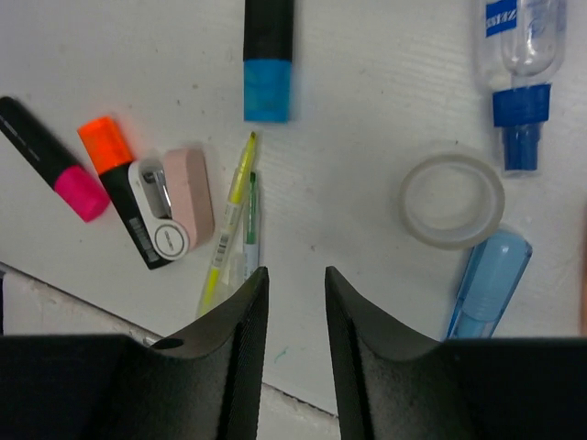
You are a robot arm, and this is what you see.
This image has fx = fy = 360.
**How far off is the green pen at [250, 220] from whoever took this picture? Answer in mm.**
228

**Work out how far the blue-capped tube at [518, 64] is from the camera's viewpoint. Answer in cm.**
15.1

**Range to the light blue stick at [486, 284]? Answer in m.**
0.190

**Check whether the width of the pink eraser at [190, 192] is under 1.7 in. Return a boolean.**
true

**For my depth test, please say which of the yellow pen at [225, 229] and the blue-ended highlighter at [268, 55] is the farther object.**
yellow pen

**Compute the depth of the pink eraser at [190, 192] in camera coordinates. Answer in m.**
0.214

